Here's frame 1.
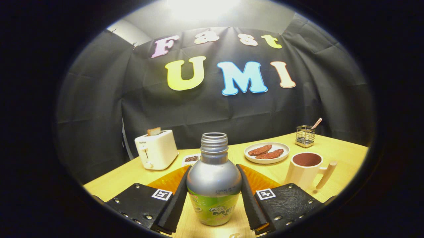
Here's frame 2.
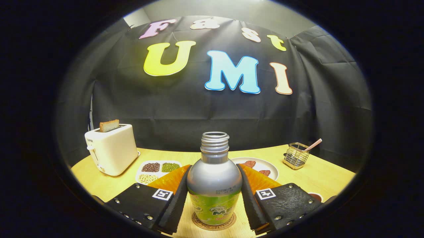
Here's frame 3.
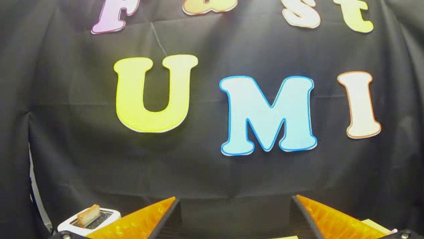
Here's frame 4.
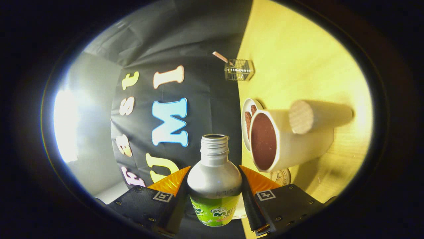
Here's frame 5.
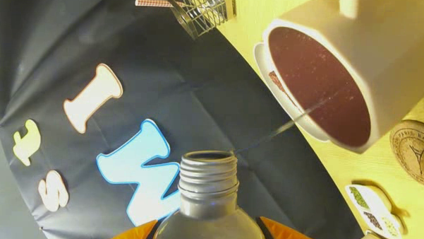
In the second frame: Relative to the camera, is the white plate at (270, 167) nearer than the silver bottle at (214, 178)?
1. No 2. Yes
1. No
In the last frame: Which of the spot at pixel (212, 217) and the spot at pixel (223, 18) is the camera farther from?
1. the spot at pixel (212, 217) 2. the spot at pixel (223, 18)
2. the spot at pixel (223, 18)
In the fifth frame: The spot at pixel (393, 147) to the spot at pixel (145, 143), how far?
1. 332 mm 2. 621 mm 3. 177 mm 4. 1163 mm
2. 621 mm
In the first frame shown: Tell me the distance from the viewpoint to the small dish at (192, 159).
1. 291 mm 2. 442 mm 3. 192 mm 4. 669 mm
2. 442 mm
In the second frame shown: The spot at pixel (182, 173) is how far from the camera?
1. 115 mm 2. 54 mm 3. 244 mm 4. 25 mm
1. 115 mm
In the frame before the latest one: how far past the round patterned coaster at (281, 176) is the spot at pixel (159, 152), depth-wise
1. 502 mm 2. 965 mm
1. 502 mm
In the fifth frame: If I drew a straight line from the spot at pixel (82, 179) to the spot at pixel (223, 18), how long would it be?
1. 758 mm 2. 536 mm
1. 758 mm
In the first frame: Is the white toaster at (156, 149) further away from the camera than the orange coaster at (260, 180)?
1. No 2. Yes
2. Yes
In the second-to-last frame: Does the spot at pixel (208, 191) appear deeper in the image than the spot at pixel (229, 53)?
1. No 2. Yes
1. No
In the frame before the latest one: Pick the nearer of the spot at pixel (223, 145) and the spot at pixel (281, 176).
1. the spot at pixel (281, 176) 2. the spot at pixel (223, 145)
2. the spot at pixel (223, 145)
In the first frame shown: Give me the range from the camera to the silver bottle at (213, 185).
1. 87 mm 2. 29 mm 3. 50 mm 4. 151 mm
1. 87 mm
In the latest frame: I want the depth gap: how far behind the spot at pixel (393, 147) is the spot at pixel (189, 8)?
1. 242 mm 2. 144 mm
2. 144 mm
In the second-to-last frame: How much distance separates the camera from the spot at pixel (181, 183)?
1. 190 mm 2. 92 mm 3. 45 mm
2. 92 mm
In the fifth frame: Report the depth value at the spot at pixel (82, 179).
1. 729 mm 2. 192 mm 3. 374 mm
1. 729 mm
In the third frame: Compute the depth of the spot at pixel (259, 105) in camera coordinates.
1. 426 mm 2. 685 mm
2. 685 mm
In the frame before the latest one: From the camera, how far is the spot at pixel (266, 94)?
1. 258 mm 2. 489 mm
1. 258 mm
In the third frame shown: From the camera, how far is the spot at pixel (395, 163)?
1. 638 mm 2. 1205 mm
1. 638 mm
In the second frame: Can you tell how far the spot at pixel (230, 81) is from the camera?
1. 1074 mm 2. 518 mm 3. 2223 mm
2. 518 mm
